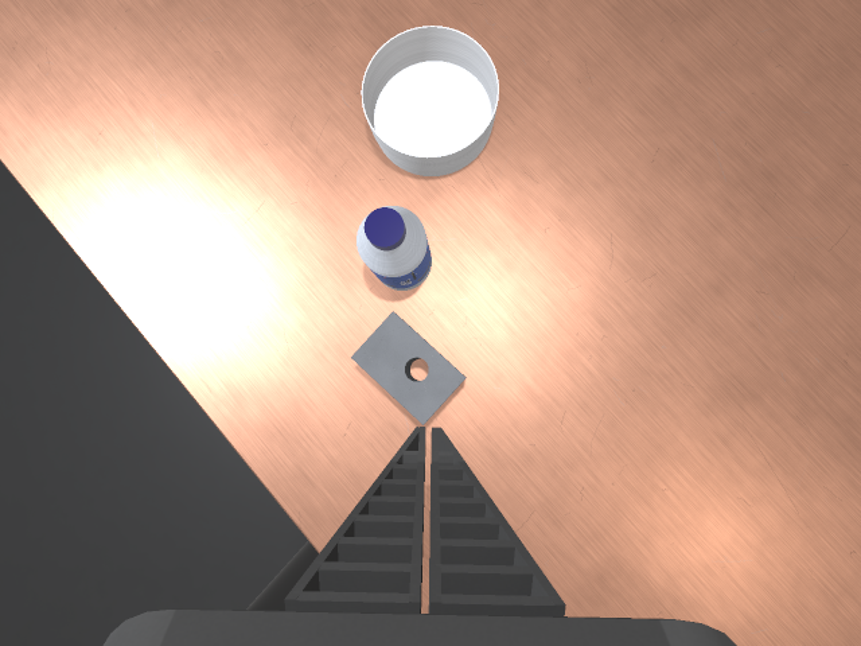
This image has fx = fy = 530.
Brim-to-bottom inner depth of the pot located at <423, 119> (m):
0.050
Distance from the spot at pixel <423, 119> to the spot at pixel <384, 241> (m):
0.199
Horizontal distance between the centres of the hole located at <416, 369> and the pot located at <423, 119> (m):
0.250
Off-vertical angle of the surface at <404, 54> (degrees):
3
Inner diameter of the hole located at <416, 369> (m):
0.021
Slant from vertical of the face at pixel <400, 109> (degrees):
90
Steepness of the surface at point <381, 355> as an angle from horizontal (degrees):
0
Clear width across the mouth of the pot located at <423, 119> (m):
0.122
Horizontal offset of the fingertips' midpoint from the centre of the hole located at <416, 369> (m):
0.037
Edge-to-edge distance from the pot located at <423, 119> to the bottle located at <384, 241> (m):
0.057
